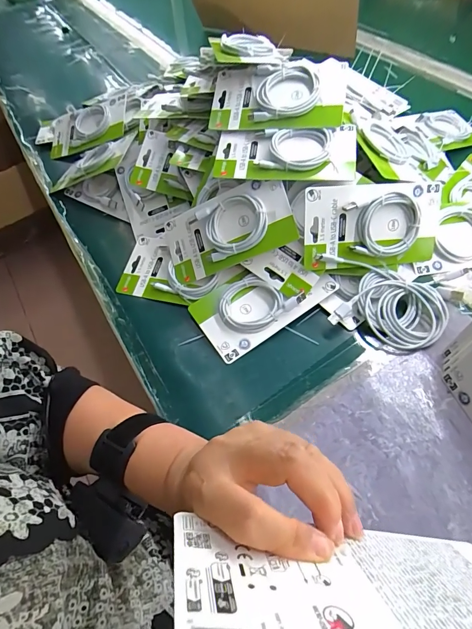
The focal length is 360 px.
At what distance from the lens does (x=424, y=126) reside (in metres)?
0.656

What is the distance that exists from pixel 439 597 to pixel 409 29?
4.774 feet

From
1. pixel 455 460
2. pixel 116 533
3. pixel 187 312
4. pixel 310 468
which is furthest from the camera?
pixel 187 312

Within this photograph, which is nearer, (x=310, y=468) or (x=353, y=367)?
(x=310, y=468)

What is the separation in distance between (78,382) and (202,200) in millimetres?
297

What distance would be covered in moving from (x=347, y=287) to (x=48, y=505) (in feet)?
1.331

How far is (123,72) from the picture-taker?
943mm

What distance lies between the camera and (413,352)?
43.6 centimetres

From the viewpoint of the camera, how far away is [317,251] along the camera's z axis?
46.0 cm

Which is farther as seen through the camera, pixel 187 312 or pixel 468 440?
pixel 187 312

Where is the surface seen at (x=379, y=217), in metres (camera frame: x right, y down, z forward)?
(0.179, -0.121, 0.454)

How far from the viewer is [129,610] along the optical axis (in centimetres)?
26.6

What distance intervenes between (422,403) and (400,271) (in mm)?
179

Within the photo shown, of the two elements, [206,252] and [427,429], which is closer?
[427,429]

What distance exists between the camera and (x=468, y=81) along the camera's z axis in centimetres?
79.8

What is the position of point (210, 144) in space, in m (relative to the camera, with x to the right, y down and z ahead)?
(-0.037, -0.248, 0.533)

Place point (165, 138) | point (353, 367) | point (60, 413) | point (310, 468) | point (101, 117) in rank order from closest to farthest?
point (310, 468) → point (60, 413) → point (353, 367) → point (165, 138) → point (101, 117)

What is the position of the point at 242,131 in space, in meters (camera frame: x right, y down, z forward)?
(0.008, -0.249, 0.494)

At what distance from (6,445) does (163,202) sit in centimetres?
42.4

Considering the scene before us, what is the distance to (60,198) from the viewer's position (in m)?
0.676

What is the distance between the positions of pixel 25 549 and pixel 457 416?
0.402 m

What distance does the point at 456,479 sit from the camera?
355mm

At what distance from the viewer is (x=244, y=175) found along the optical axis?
1.551ft
